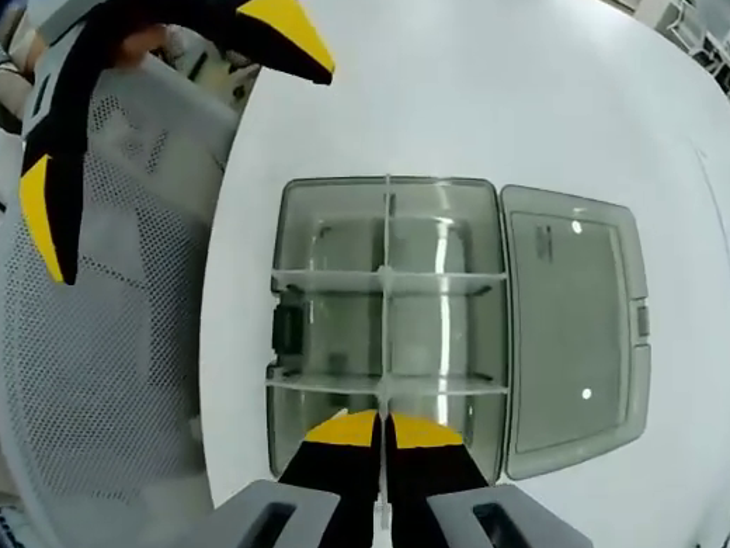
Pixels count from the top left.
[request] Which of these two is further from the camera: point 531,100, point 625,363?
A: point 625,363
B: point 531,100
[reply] B
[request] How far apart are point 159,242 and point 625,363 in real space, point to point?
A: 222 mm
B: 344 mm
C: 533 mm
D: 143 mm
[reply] B
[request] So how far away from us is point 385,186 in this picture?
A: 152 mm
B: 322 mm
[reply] A
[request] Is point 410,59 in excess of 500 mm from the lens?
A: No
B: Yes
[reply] A
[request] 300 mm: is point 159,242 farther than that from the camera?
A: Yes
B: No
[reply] B
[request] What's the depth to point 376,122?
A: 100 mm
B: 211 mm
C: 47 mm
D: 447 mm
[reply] B
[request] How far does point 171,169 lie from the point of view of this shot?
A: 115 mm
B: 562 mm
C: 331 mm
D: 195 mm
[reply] D
